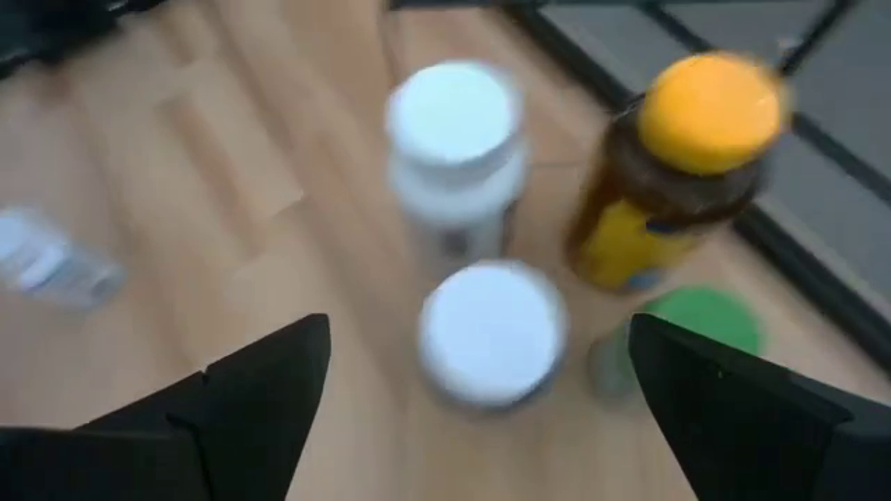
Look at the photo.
Prompt: Which side of the gripper, from the camera's view, would an incorrect description put the small white-capped bottle located at <60, 273> on, left or right?
Response: Right

Prompt: After swapping the small white-capped bottle located at <60, 273> with the white cap located at <493, 315>, is the white cap located at <493, 315> on the left or right side of the small white-capped bottle located at <60, 273>, as seen by the camera?
Response: Left

Prompt: Would a stick that only spans the distance from the camera to the small white-capped bottle located at <60, 273> be long enough to touch the white cap located at <493, 315> from the camera?
Response: Yes

